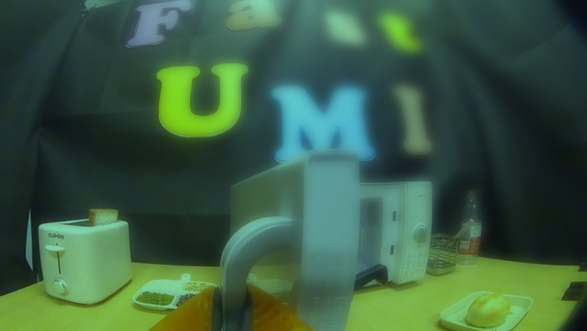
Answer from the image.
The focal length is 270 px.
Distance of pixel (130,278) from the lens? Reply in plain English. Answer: The distance between the lens and pixel (130,278) is 0.455 m.
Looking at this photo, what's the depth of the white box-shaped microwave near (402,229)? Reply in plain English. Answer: From where the picture was taken, the white box-shaped microwave near (402,229) is about 0.478 m away.
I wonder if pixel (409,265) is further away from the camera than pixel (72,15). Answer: no
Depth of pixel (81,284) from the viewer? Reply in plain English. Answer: From where the picture was taken, pixel (81,284) is about 0.292 m away.
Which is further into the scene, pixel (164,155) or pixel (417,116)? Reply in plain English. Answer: As for pixel (164,155) and pixel (417,116), the farther away is pixel (417,116).
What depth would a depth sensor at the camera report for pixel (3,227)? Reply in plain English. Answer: The camera sees pixel (3,227) at a depth of 0.399 m.
